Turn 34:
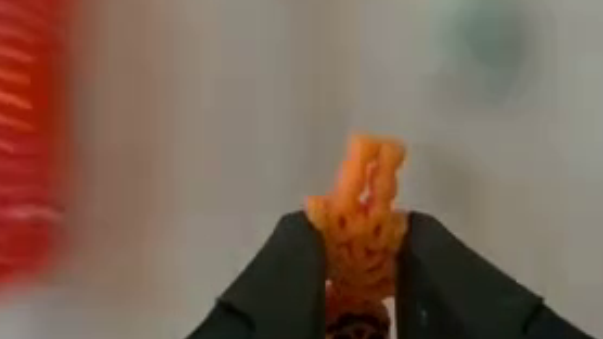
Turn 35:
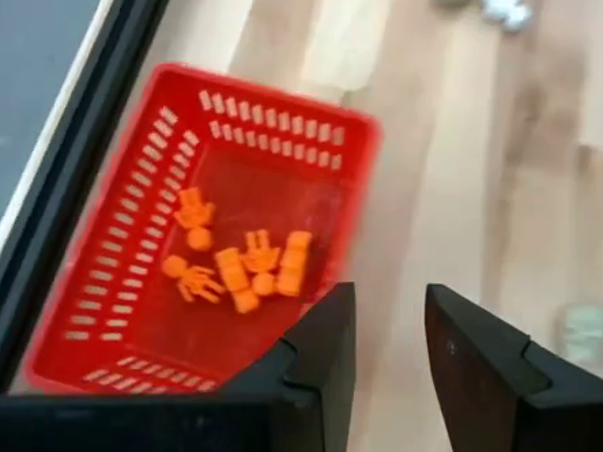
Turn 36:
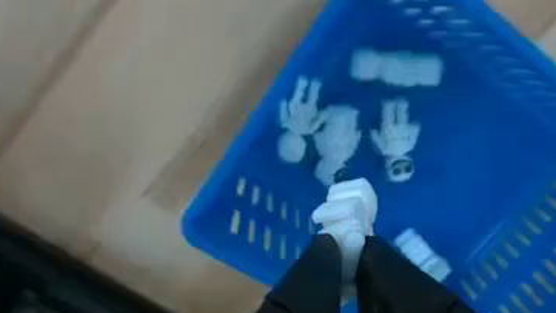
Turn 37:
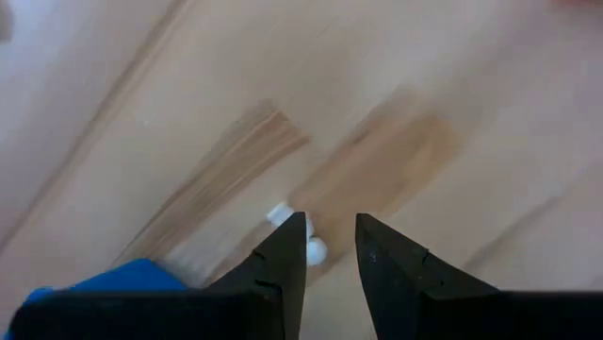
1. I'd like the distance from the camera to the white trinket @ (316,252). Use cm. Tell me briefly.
Depth: 15.2 centimetres.
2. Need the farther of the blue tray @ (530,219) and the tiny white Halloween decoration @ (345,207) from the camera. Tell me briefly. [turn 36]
The blue tray is deeper.
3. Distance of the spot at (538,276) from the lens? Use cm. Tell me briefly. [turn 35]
Estimated at 23.2 centimetres.
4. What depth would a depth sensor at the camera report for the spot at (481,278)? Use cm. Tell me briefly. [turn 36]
It's 22.8 centimetres away.
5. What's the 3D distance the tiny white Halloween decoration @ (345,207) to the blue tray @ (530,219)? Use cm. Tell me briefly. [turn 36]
Around 14.7 centimetres, point to point.
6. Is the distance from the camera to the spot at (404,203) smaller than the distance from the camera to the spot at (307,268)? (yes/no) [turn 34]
No.
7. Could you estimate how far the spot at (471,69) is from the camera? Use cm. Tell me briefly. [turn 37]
The camera is 13.1 centimetres from the spot at (471,69).
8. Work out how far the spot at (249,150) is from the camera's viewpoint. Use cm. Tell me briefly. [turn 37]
It's roughly 15.0 centimetres from the lens.
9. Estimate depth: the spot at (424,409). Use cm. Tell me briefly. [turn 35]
That's 22.3 centimetres.
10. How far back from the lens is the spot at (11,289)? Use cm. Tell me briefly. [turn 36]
Depth: 20.6 centimetres.
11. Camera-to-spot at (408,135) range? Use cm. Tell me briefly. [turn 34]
I'd estimate 21.2 centimetres.
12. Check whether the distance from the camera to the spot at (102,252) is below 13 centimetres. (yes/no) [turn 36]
No.
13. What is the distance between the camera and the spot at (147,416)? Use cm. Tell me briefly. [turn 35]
3.7 centimetres or so.
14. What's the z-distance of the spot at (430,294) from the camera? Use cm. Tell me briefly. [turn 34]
I'd estimate 8.4 centimetres.
